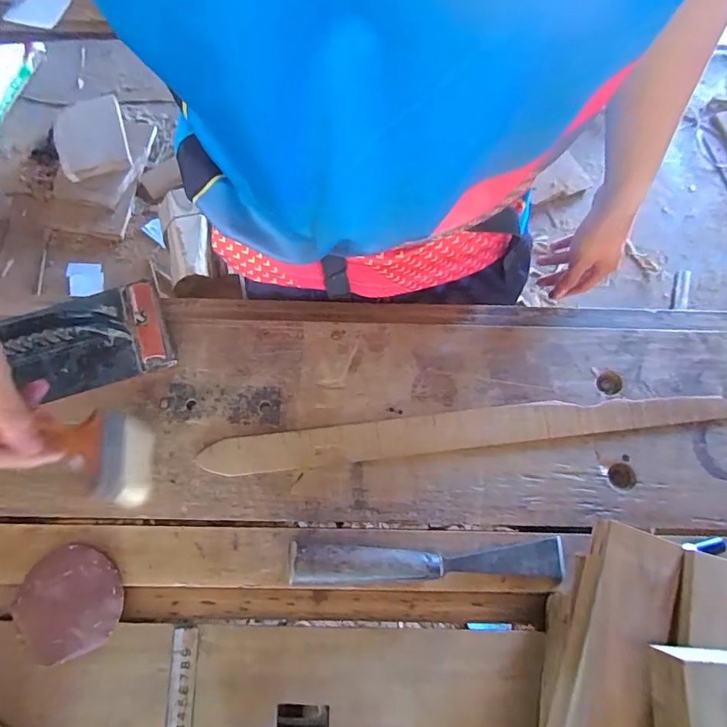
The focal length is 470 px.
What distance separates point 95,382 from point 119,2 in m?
0.33

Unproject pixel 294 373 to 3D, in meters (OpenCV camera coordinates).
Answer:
(-0.072, 0.010, 0.479)

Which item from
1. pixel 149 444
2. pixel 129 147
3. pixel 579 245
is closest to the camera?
pixel 149 444

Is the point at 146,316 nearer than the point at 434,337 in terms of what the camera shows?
Yes

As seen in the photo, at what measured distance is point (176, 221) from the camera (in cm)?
84.2

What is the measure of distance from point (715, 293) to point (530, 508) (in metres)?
1.58

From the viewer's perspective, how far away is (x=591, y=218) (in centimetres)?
56.1

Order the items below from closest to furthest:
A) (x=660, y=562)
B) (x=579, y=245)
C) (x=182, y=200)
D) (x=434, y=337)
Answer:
(x=660, y=562), (x=434, y=337), (x=579, y=245), (x=182, y=200)

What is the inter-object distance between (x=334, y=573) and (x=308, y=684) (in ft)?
0.36

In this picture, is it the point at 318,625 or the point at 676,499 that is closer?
the point at 318,625

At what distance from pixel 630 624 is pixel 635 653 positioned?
0.02 metres

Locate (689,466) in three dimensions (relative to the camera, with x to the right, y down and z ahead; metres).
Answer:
(0.319, 0.103, 0.487)

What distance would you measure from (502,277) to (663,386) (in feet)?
0.66

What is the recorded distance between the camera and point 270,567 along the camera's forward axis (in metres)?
0.42

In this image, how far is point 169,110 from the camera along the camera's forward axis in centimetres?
161.1

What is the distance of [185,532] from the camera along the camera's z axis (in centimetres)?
42.0

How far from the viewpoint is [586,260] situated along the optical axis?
1.910 ft

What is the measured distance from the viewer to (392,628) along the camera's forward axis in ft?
1.41

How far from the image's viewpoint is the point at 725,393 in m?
0.52

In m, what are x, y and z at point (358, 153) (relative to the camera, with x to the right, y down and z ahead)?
(-0.004, -0.114, 0.263)

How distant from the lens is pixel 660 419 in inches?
19.48

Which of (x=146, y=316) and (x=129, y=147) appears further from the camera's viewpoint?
(x=129, y=147)

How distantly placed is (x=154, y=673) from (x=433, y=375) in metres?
0.38
